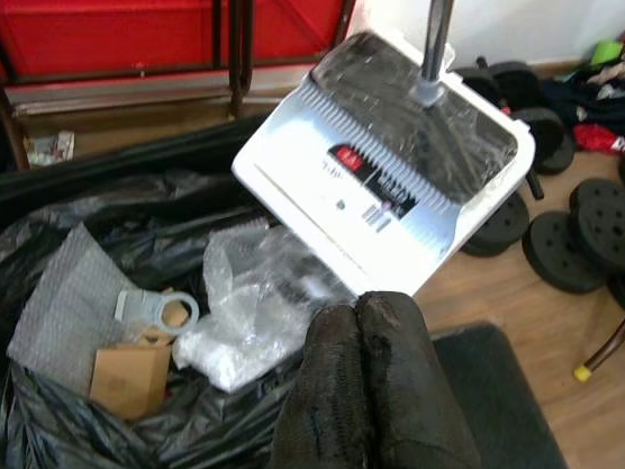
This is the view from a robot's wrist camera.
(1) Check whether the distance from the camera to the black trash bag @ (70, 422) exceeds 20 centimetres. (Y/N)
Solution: Y.
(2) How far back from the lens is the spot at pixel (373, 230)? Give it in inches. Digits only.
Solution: 19.5
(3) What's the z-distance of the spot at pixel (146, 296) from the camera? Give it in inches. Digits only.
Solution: 26.1
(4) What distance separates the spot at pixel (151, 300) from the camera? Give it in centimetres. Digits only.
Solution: 66.7
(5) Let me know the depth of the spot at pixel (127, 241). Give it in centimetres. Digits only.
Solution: 64.0
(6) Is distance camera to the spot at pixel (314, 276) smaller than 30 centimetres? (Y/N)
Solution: N.
